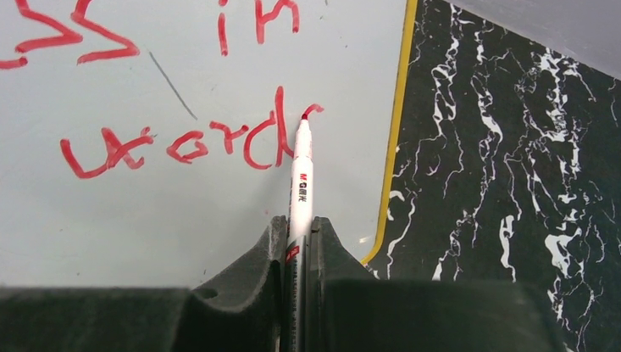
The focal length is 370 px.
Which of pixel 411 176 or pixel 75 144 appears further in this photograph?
pixel 411 176

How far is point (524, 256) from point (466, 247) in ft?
0.188

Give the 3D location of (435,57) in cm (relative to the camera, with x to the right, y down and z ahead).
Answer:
(14.2, -13.4, 41.4)

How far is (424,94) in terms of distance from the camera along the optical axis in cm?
38.2

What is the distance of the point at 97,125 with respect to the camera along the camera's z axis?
153mm

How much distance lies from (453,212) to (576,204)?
0.141 m

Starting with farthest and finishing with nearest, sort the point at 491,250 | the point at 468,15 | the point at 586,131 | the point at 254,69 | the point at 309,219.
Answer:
the point at 468,15 > the point at 586,131 > the point at 491,250 > the point at 254,69 > the point at 309,219

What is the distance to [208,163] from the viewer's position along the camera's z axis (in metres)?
0.180

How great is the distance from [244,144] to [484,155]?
0.271 meters

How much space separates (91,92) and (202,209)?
7.4 cm

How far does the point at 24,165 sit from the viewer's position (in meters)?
0.150

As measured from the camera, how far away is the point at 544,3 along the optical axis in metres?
0.439

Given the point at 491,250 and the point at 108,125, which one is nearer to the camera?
the point at 108,125

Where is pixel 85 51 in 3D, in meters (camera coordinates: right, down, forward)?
(-0.084, -0.047, 0.140)

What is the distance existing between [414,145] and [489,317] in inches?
12.99

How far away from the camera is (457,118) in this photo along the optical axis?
1.232 ft

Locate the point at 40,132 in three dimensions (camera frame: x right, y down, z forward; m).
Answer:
(-0.106, -0.017, 0.147)

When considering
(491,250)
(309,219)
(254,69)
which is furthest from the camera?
(491,250)

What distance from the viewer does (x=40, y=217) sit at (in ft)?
0.533

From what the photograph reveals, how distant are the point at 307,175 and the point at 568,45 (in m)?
0.482

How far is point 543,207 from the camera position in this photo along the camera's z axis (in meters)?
0.343

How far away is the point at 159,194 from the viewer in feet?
0.585
